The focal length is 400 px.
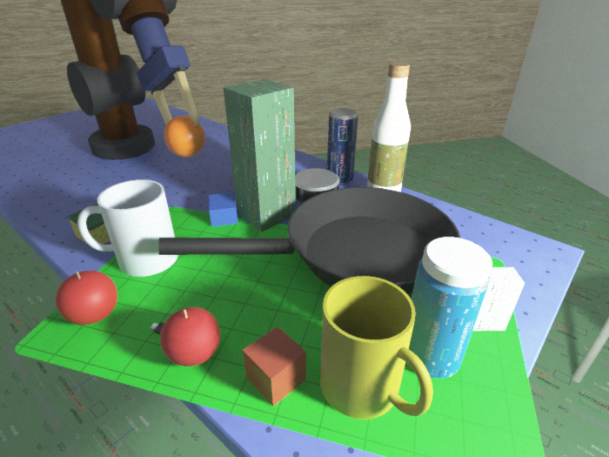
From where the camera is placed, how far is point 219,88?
105.99 inches

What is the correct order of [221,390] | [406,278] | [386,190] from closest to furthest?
[221,390] < [406,278] < [386,190]

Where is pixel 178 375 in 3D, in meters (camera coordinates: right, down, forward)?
(-0.131, 0.153, 0.414)

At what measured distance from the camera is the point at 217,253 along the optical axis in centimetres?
50.7

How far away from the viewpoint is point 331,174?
72.0 cm

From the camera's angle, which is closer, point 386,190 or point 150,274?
point 150,274

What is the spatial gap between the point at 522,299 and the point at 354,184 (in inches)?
14.12

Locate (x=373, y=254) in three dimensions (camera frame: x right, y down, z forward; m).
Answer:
(0.101, 0.038, 0.575)

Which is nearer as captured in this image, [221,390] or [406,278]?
[221,390]

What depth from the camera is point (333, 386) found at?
1.202ft

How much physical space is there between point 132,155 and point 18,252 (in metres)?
1.69

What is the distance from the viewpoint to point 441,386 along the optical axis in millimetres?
403

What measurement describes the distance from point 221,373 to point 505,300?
31.7 centimetres

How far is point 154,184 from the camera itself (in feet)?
1.79

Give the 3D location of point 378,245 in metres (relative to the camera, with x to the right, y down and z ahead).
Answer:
(0.111, 0.026, 0.592)

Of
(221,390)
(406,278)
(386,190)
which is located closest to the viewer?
(221,390)

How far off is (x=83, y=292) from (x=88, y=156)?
541 millimetres

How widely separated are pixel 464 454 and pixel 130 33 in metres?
0.77

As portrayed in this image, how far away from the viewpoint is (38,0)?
2.22 meters

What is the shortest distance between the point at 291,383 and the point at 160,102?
545 mm

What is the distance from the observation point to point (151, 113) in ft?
3.64

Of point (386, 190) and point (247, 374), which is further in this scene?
point (386, 190)

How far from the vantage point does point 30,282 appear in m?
1.89
